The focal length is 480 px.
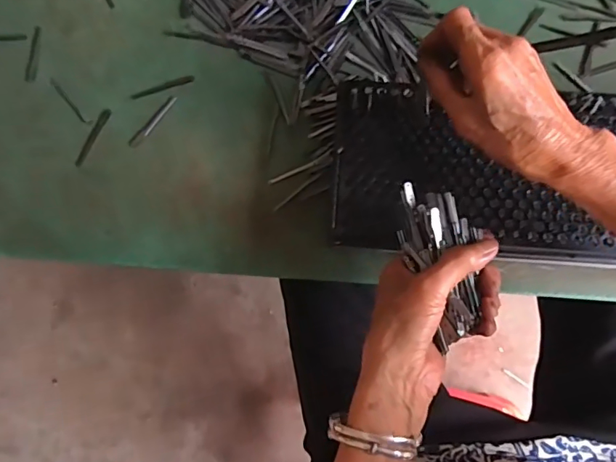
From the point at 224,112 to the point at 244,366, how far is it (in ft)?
2.158

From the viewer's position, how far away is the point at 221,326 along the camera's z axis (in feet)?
3.379

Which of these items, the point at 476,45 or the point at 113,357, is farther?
the point at 113,357

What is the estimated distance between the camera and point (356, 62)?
50.0 cm

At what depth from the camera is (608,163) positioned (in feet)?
1.012

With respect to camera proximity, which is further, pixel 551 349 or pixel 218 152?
pixel 551 349

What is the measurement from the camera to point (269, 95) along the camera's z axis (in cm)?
49.5

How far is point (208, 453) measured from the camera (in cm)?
98.0

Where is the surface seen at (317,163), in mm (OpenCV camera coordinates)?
(10, -67, 476)

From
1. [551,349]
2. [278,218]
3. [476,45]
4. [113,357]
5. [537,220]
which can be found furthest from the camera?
[113,357]

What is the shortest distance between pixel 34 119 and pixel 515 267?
0.501 meters

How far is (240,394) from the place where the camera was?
100.1cm

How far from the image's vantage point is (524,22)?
0.509 meters

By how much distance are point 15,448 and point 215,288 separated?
49.1 centimetres

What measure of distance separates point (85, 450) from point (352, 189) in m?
0.897

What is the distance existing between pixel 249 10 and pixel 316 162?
0.610 ft

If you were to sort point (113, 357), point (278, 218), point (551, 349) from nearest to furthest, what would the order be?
1. point (278, 218)
2. point (551, 349)
3. point (113, 357)

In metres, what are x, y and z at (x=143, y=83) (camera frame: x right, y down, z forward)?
(-0.171, -0.154, 0.505)

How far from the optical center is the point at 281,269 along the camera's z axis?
45.5cm

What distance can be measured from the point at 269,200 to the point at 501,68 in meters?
0.242

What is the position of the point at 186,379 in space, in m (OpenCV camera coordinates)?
(-0.253, 0.309, 1.012)

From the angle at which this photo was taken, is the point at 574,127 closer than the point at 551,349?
Yes

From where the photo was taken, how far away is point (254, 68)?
1.651 ft
